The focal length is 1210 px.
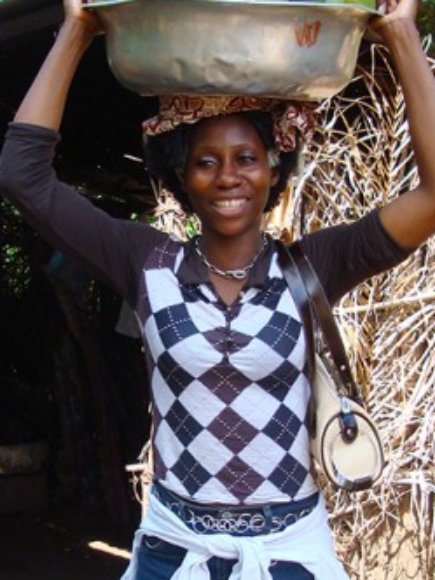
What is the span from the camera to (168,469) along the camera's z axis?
7.74 ft

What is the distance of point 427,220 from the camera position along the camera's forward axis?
7.39 feet

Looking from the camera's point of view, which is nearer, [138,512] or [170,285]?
[170,285]

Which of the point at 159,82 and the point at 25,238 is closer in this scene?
the point at 159,82

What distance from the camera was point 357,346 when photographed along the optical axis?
5253mm

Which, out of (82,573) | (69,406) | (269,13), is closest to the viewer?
(269,13)

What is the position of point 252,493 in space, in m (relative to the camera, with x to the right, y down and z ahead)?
(0.07, 0.39, 2.29)

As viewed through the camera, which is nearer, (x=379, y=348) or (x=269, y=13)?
(x=269, y=13)

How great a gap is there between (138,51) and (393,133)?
10.7 ft

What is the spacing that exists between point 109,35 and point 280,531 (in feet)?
3.28

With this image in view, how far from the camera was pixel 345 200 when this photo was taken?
525 cm

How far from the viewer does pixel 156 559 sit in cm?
238

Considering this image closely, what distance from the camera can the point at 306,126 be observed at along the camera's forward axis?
2.42 metres

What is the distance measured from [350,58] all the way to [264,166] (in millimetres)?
255

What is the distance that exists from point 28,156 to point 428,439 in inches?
134

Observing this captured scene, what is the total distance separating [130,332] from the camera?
17.3ft

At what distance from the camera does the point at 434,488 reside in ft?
17.6

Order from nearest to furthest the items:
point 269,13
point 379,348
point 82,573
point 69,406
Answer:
point 269,13
point 379,348
point 82,573
point 69,406

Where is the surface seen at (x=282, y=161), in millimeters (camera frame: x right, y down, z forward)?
(129, -256, 2476)

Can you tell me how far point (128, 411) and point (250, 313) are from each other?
6.23 metres

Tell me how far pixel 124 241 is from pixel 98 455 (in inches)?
244

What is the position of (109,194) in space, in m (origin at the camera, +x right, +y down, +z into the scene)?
(-0.75, -0.66, 8.45)

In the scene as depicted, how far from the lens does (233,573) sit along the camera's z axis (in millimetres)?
2275
